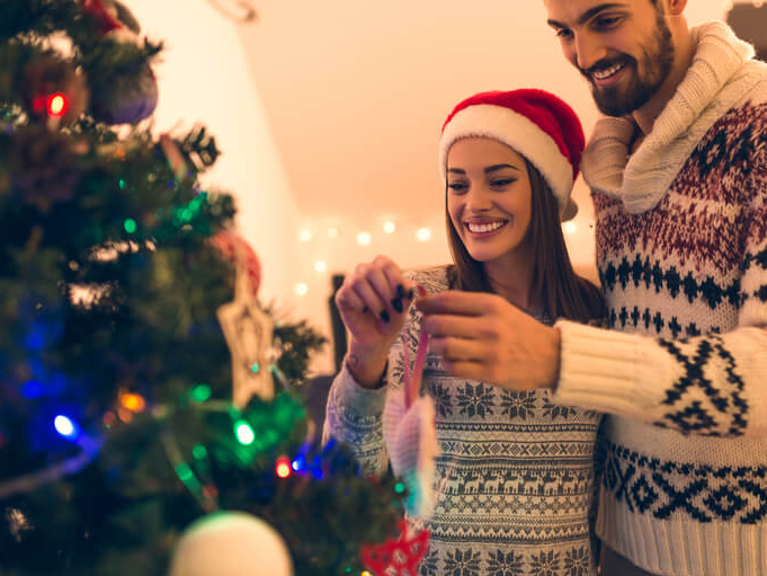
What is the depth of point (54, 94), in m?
0.53
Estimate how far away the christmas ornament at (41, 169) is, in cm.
48.5
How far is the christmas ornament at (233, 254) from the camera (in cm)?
59.2
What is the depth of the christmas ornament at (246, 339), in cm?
53.2
